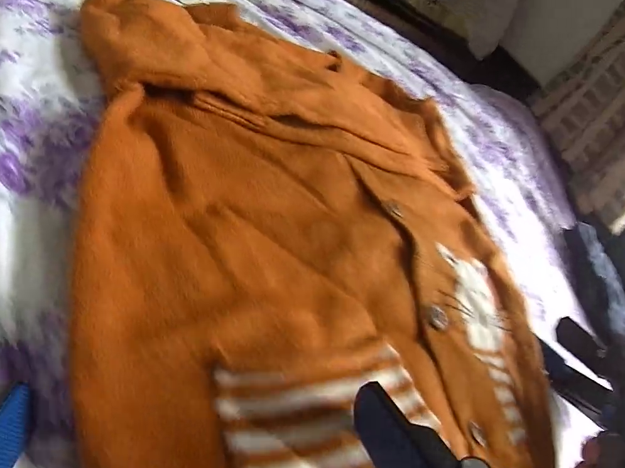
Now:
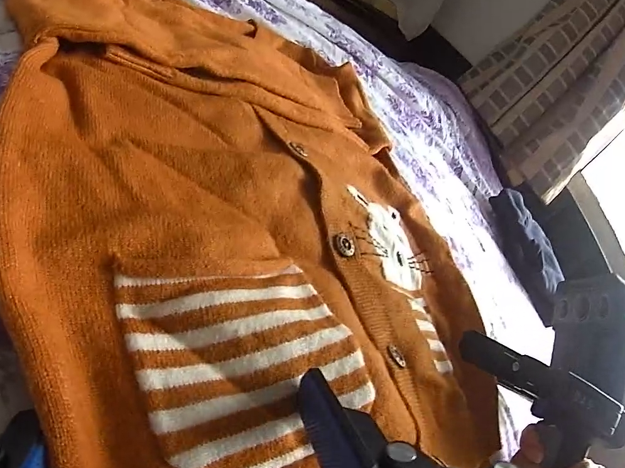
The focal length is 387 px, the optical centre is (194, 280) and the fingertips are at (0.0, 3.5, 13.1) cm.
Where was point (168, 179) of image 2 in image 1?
[269, 255]
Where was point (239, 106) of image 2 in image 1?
[334, 159]
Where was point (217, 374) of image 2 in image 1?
out of view
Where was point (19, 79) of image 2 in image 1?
[104, 137]
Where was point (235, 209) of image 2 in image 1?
[334, 286]
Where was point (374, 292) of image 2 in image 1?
[461, 365]
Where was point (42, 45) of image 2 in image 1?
[126, 93]
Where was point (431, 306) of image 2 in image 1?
[510, 366]
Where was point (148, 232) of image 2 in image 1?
[250, 322]
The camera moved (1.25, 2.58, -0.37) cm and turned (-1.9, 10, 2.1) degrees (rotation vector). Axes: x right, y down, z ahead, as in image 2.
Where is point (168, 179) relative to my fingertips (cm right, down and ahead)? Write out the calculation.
Same point in image 1: (269, 255)
Lens distortion: small
With the camera's turn undone = (269, 255) rotated by (1.9, -10, -2.1) degrees = (199, 241)
Parallax in y = 241 - 179 = 62 px
Pixels from centre = 241 - 280 = -39 px
Depth = (focal length * move down - pixels from centre * move ahead) / parallax = (387 * 2.58 - (-39) * (-0.37)) / 62 = (998.46 - 14.43) / 62 = 984.03 / 62 = 15.9 cm
Right of the camera: about -1.1 cm
Down from the camera: about -4.3 cm
From the fingertips = (right, down, depth) - fingertips = (-1.1, -4.3, 15.9) - (0.0, 3.5, 13.1) = (-1.1, -7.8, 2.8) cm
If I closed now, would that point be between the fingertips? no
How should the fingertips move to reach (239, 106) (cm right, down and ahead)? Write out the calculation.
Same point in image 1: (334, 159)
Lens distortion: too large to triangulate
Depth: about 20.5 cm
Right of the camera: about 2.6 cm
Down from the camera: about -10.0 cm
From the fingertips = (right, down, depth) - fingertips = (2.6, -10.0, 20.5) - (0.0, 3.5, 13.1) = (2.6, -13.5, 7.4) cm
If I closed now, would that point be between the fingertips? no
